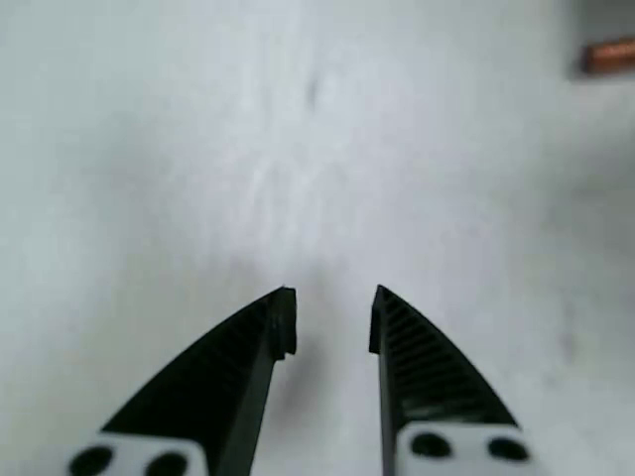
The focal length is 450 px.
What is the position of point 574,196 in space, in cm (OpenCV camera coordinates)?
(8.6, -1.3, 14.9)

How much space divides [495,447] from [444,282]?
0.078 m

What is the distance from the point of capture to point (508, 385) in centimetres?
13.7

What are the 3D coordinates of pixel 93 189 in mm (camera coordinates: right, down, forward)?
(-89, -19, 179)

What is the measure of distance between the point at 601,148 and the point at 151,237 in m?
0.163

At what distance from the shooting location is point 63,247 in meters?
0.174

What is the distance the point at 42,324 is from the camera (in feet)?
0.545

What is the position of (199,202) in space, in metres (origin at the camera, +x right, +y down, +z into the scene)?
(-0.045, -0.013, 0.171)

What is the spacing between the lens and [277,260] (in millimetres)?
159

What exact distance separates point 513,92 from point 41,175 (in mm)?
188

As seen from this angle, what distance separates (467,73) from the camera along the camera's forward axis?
168mm

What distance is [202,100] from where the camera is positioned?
0.183 m

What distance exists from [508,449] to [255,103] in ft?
0.486

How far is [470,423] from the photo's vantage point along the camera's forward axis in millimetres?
80

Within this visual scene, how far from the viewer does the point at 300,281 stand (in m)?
0.156

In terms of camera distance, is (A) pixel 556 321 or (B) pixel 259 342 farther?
(A) pixel 556 321

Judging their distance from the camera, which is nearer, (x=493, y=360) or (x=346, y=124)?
(x=493, y=360)

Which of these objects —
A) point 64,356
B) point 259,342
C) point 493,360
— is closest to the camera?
point 259,342

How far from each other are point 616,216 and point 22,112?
237 mm

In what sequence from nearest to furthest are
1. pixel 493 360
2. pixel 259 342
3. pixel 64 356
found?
1. pixel 259 342
2. pixel 493 360
3. pixel 64 356

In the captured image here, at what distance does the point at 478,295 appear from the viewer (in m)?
0.146

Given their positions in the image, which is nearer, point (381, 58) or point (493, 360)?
point (493, 360)

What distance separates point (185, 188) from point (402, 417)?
0.406 ft
